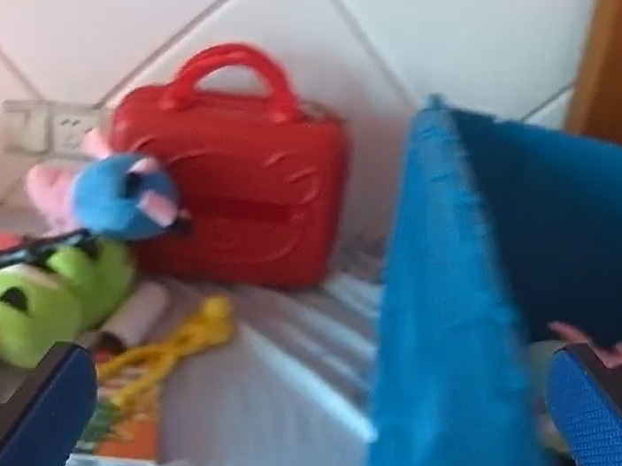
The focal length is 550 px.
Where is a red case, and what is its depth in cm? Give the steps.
Position in the image: (256, 167)
Edges: (215, 280), (239, 43)
Apparent size = √((239 - 215)² + (280 - 43)²) = 238 px
Real size ≈ 29.1 cm
Depth = focal length · real size / apparent size = 550 · 29.1 / 238 = 67.2 cm
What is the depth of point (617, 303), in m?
0.599
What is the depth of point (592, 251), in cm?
58.5
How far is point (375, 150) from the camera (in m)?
0.809
